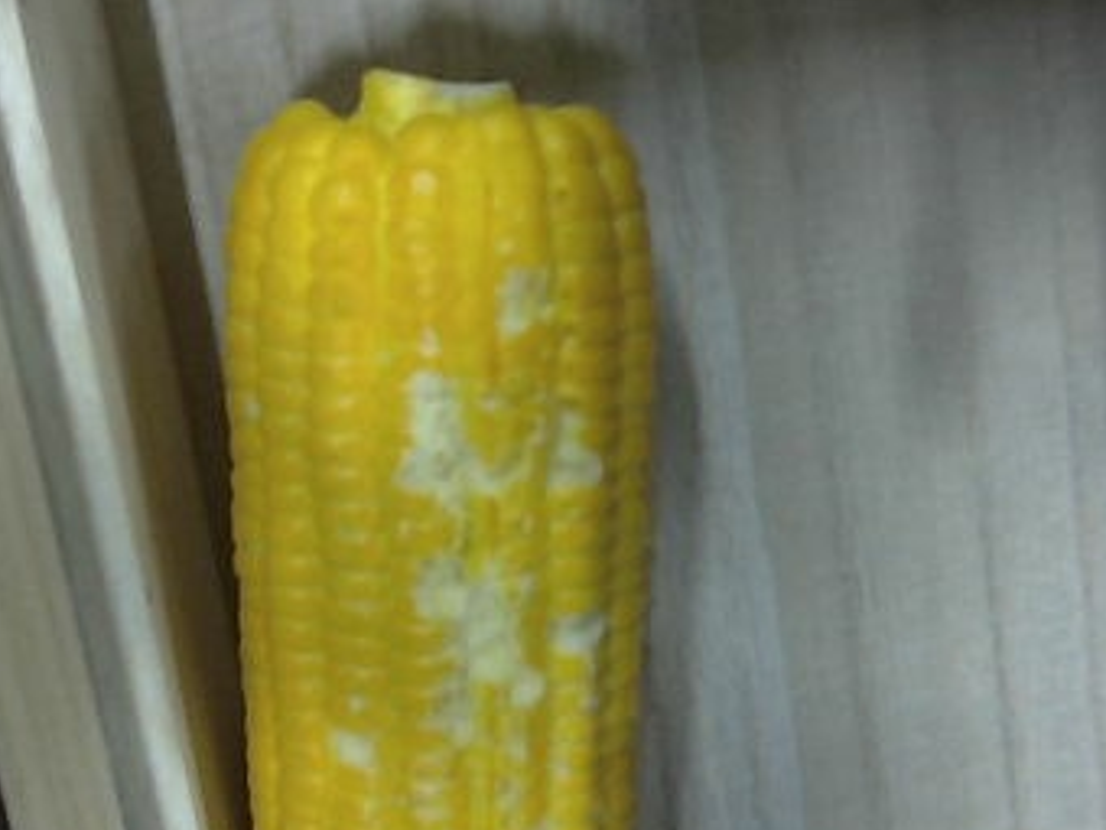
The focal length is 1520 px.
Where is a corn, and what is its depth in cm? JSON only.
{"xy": [440, 642], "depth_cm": 19.7}
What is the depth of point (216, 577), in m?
0.232
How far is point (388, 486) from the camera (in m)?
0.191
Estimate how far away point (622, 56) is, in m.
0.231
